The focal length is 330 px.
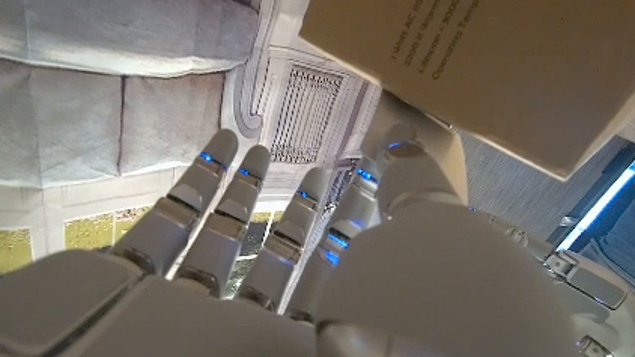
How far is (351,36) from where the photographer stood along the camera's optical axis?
185 mm

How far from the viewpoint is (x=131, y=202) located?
548mm

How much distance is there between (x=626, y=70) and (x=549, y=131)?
0.026 meters

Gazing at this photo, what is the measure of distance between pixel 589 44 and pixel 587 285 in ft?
1.051

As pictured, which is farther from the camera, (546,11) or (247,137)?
(247,137)

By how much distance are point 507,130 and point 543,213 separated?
7.136 ft

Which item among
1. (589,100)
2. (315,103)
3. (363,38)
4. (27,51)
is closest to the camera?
(589,100)

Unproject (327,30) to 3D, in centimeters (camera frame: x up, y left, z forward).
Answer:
(7.3, -0.4, 19.3)

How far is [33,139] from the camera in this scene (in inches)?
15.99

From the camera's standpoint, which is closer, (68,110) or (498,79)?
(498,79)

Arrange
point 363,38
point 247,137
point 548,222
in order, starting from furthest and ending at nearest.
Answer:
point 548,222
point 247,137
point 363,38

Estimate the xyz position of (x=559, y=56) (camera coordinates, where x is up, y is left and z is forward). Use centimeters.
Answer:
(4.1, -8.9, 13.6)

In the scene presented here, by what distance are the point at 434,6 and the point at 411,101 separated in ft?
0.124

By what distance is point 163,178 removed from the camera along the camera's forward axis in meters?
0.577

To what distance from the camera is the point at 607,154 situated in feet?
5.868

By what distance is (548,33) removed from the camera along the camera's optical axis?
13.8 centimetres

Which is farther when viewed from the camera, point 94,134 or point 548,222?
point 548,222

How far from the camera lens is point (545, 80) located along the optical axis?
139mm

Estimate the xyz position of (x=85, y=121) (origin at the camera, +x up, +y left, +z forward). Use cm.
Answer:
(7.0, 31.4, 43.8)

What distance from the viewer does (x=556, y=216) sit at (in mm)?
1938

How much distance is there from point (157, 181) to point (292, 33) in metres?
0.339

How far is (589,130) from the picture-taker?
131 millimetres

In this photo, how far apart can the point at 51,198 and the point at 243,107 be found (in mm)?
326
